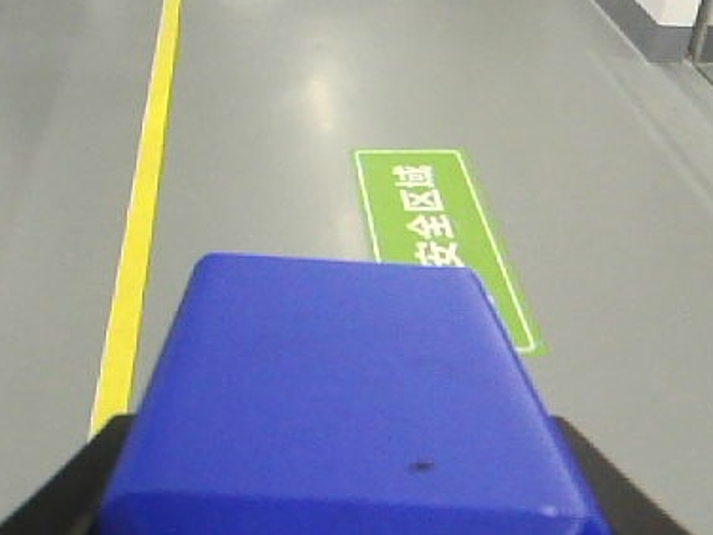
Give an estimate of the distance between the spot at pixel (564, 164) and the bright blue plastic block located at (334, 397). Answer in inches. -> about 88.7 inches
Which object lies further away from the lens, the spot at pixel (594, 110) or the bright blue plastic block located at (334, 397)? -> the spot at pixel (594, 110)
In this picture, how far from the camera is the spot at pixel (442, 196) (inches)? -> about 83.7 inches
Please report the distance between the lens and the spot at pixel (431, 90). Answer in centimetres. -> about 257.8 centimetres
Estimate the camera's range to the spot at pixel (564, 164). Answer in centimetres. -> about 228.6 centimetres
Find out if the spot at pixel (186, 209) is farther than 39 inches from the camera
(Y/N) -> Y
